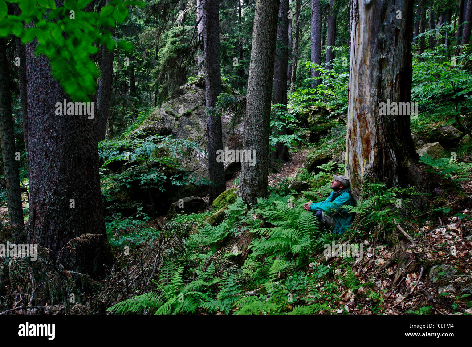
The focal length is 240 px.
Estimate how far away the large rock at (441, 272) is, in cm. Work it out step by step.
Opposite edges: (428, 277), (457, 269)
True size ≈ 33.9 cm
Size in the image = sqrt((457 - 428)^2 + (277 - 269)^2) = 30 px
Depth = focal length * true size / size in the image = 240 * 33.9 / 30 = 271.2 cm
